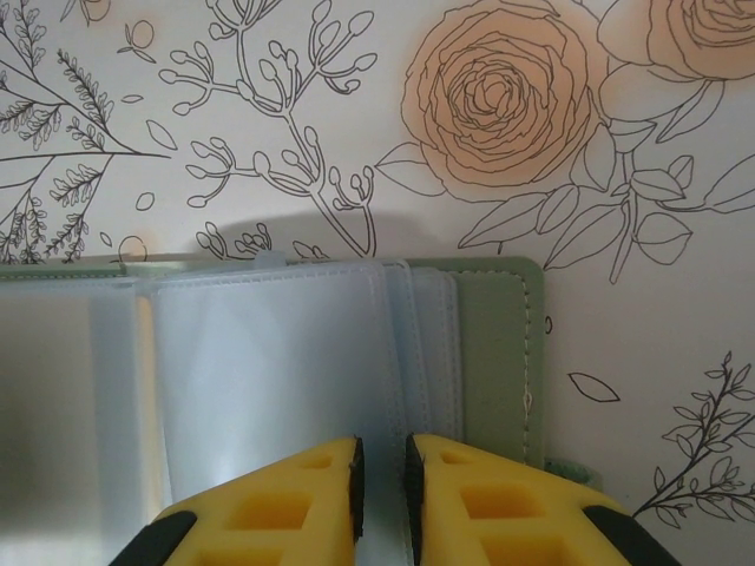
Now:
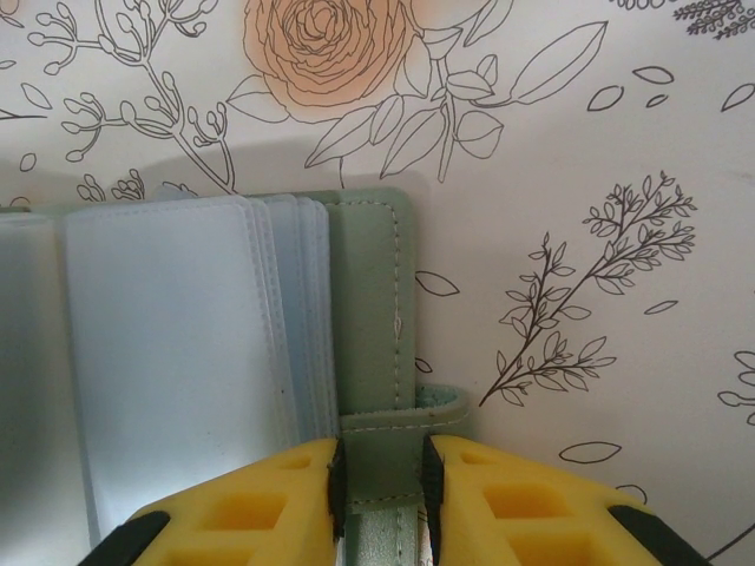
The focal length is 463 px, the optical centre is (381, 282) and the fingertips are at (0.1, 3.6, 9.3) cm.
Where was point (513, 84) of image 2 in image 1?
[709, 190]
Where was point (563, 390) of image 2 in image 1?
[729, 519]
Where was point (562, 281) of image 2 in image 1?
[741, 404]
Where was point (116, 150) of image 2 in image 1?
[244, 201]
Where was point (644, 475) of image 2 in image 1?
out of view
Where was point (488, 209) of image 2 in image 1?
[664, 318]
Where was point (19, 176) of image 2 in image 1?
[134, 214]
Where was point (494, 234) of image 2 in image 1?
[667, 345]
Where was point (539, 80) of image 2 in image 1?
[741, 189]
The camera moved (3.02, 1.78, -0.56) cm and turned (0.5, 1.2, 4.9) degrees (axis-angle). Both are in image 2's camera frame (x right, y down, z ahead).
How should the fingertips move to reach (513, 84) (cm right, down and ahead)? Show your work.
Same point in image 1: (709, 190)
Lens distortion: small
With the camera's turn undone = (709, 190) rotated by (-0.5, -1.2, -4.9) degrees = (685, 169)
Disparity in x = 685 - 513 = 172 px
Pixels from centre = 685 - 381 = 304 px
Depth = (focal length × move right - pixels from centre × move ahead) / disparity = (463 × 3.02 - 304 × (-0.56)) / 172 = (1398.26 - (-170.24)) / 172 = 1568.5 / 172 = 9.1 cm
Right of the camera = (x - centre x) × depth / focal length = (513 - 381) × 9.1 / 463 = 2.6 cm
Down from the camera = (y - centre y) × depth / focal length = (84 - 282) × 9.1 / 463 = -3.9 cm
From the fingertips = (right, down, depth) - fingertips = (2.6, -3.9, 9.1) - (0.1, 3.6, 9.3) = (2.5, -7.5, -0.2) cm
Would the fingertips close on that exact spot? no
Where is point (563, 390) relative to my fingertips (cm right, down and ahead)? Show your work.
Same point in image 1: (729, 519)
Lens distortion: small
With the camera's turn undone = (729, 519) rotated by (-0.5, -1.2, -4.9) degrees = (734, 490)
Disparity in x = 734 - 563 = 171 px
Pixels from centre = 734 - 381 = 353 px
Depth = (focal length × move right - pixels from centre × move ahead) / disparity = (463 × 3.02 - 353 × (-0.56)) / 171 = (1398.26 - (-197.68)) / 171 = 1595.94 / 171 = 9.3 cm
Right of the camera = (x - centre x) × depth / focal length = (563 - 381) × 9.3 / 463 = 3.7 cm
Down from the camera = (y - centre y) × depth / focal length = (390 - 282) × 9.3 / 463 = 2.2 cm
From the fingertips = (right, down, depth) - fingertips = (3.7, 2.2, 9.3) - (0.1, 3.6, 9.3) = (3.6, -1.4, 0.0) cm
Would the fingertips close on that exact spot? maybe
